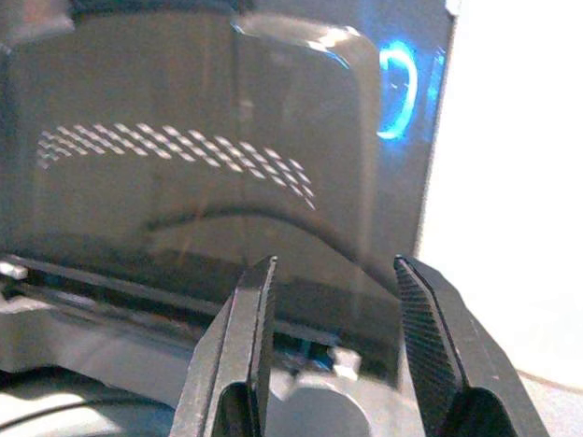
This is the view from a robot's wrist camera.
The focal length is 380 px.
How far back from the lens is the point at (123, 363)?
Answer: 12.1 inches
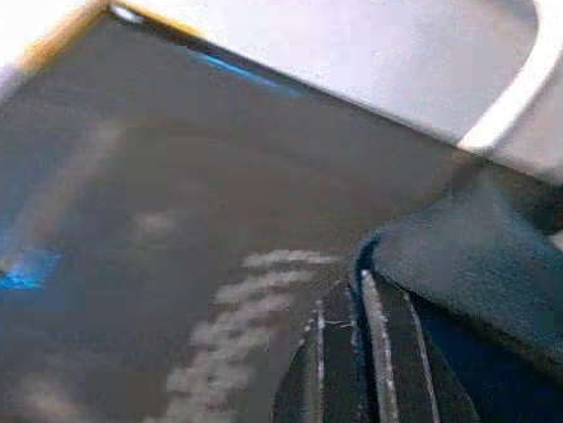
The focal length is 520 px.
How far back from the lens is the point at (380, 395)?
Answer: 2.8 inches
